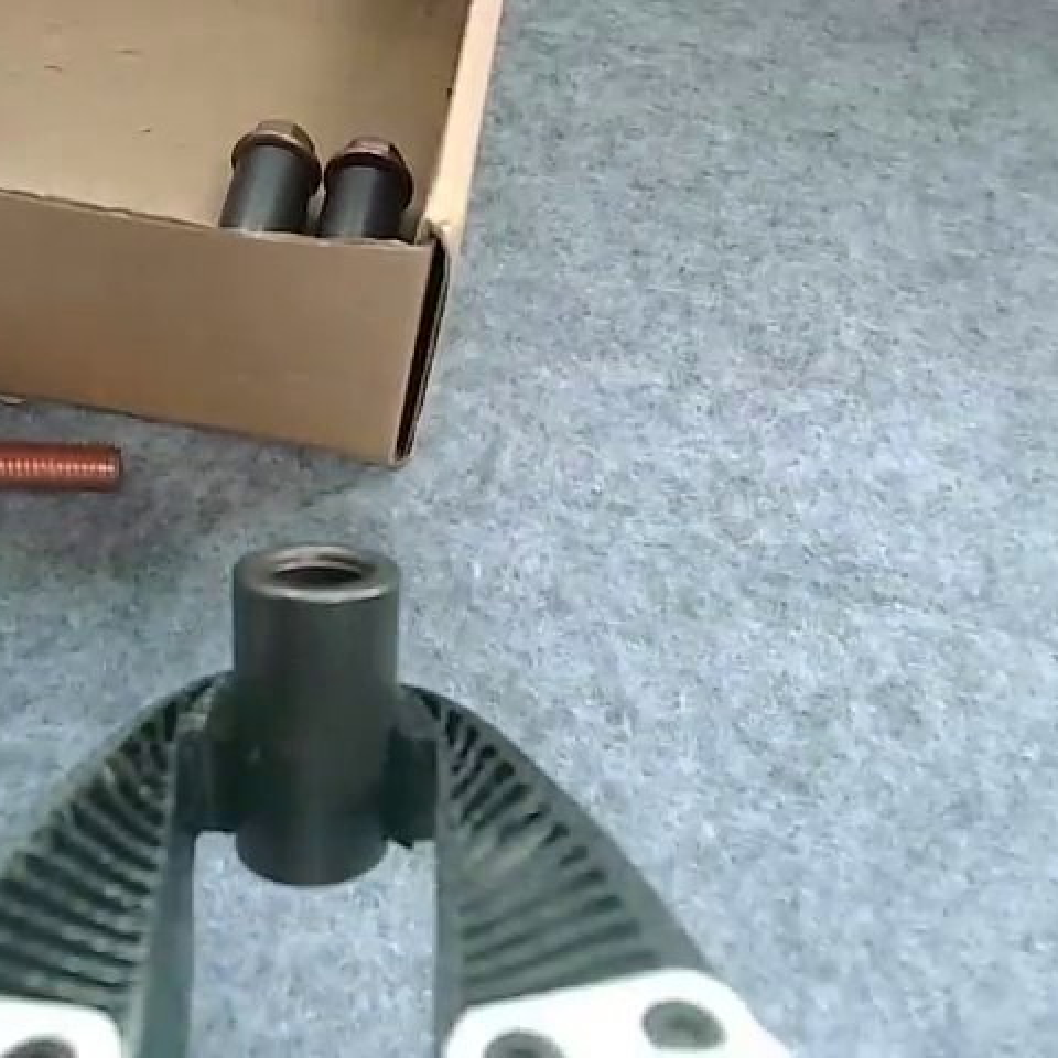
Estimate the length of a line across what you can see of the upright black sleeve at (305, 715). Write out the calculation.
True size ≈ 1.8 cm
Edge pixels: (234, 715), (393, 715)
Apparent size = 393 − 234 = 159 px
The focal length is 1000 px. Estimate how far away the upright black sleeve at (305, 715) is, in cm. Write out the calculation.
Depth = focal length × true size ÷ apparent size = 1000 × 1.8 ÷ 159 = 11.3 cm
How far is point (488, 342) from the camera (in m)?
0.222
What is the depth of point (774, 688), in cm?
18.8
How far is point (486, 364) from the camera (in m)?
0.218
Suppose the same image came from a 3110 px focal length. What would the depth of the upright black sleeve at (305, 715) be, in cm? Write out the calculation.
Depth = focal length × true size ÷ apparent size = 3110 × 1.8 ÷ 159 = 35.2 cm
